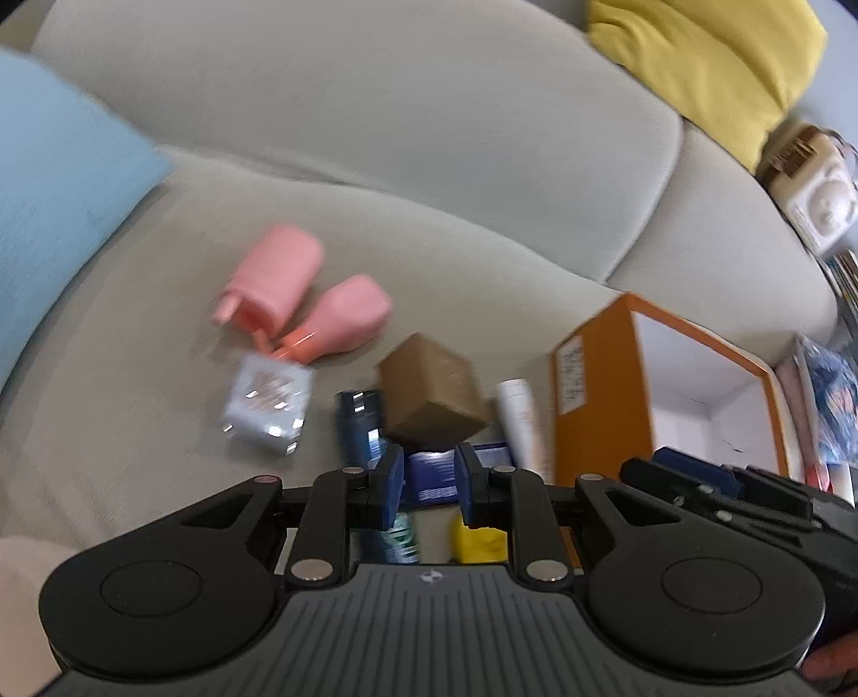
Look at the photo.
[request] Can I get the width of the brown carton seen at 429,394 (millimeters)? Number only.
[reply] 64
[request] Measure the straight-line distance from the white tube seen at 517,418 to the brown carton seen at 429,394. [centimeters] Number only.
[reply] 8.8
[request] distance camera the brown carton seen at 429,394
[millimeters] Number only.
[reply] 231
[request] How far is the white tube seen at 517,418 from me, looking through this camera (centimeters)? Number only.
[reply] 28.7
